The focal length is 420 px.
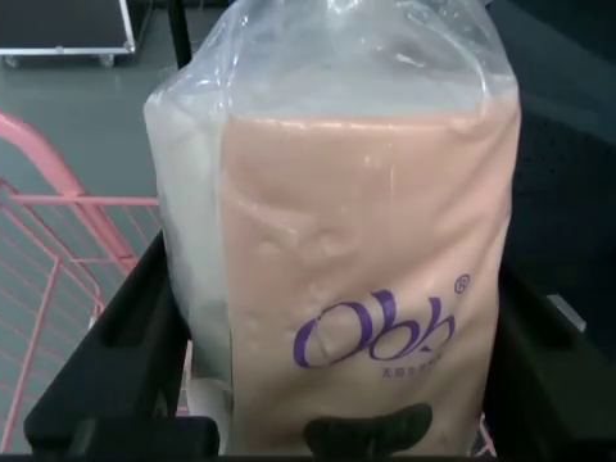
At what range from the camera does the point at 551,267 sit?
73.1 cm

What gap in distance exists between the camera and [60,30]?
74.20 inches

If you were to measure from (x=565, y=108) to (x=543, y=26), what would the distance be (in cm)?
7.3

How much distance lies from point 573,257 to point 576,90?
0.499 m

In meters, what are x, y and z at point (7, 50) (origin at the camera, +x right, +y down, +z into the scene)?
(-1.384, -0.830, 1.887)

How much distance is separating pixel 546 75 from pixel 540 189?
30.3cm

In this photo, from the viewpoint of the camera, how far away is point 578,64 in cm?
32.4

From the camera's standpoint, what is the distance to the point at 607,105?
1.004 feet

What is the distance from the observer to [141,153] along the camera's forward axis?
1711mm

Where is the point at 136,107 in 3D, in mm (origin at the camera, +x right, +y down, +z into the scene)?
(-795, -575, 1935)

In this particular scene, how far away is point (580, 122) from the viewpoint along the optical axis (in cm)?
32.8

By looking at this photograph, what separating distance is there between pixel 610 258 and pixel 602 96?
1.798 ft

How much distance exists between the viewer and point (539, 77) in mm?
359

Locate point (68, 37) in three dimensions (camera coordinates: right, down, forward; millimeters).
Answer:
(-1108, -895, 1914)

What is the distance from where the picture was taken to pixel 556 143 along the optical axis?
557 mm

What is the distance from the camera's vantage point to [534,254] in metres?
0.715

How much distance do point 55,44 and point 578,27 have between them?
2.202m
